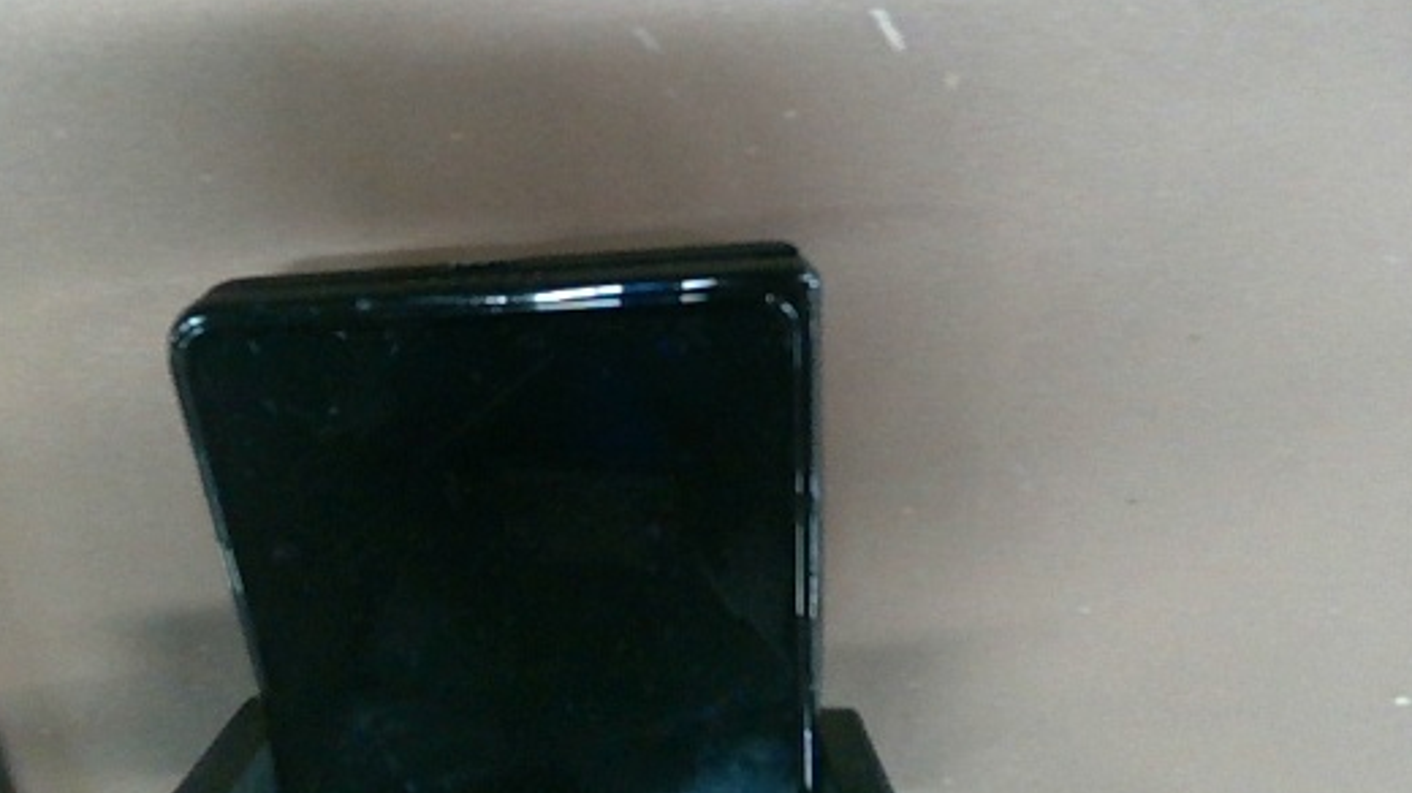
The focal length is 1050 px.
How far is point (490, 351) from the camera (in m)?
0.115
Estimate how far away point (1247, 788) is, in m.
0.166
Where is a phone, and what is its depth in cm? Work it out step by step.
Location: (511, 492)
Opposite edges: (248, 631), (813, 625)
Apparent size = sqrt((813 - 248)**2 + (631 - 625)**2) = 565 px
True size ~ 7.0 cm
Distance from the camera = focal length * true size / apparent size = 1050 * 7.0 / 565 = 13.0 cm
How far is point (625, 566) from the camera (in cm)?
12.4
